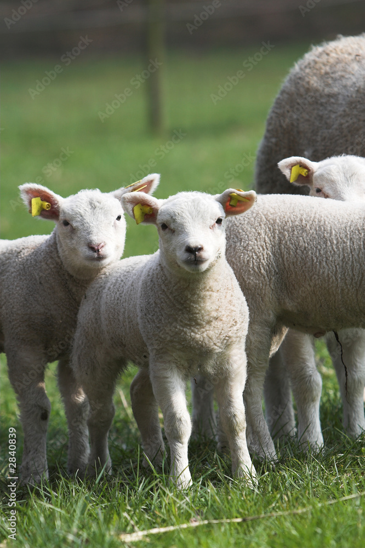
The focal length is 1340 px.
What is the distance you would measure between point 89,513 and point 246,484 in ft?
2.42

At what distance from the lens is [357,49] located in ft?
32.0

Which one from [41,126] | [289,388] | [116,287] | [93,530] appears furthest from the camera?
[41,126]

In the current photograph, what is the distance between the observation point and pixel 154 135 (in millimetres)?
28078

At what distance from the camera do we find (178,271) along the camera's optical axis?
607cm

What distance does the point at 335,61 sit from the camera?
31.9 ft

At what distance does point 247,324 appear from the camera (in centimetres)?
646

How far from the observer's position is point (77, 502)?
6.02 m

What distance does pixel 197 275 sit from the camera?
6062 millimetres

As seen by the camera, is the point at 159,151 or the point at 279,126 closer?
the point at 279,126

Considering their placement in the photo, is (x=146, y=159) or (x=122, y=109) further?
(x=122, y=109)

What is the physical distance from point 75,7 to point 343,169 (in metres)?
42.6

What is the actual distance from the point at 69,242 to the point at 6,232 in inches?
420

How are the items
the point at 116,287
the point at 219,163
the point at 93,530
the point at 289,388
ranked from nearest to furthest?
the point at 93,530 → the point at 116,287 → the point at 289,388 → the point at 219,163

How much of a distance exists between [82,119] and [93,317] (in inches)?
1035

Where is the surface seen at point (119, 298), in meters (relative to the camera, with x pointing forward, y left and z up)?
(6.78, 0.32, -0.13)

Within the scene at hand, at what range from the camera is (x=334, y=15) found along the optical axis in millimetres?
43656

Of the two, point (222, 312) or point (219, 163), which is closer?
point (222, 312)

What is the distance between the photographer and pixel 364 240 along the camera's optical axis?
6.49 metres

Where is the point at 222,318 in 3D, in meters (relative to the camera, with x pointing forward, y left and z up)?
(6.19, -0.18, -0.20)

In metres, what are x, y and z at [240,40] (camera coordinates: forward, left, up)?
(47.06, -2.05, 8.20)

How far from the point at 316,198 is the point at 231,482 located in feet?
5.19

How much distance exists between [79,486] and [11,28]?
1502 inches
